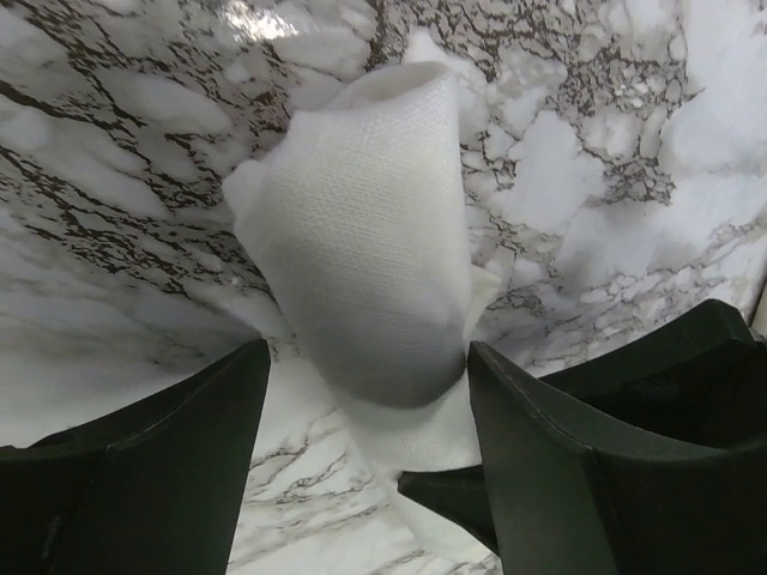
Does the extended centerline of the gripper come within 1 in of the rolled-up cream cloth napkin @ (350, 215)?
no
Quick one: depth of the rolled-up cream cloth napkin @ (350, 215), in inches?
4.3 in
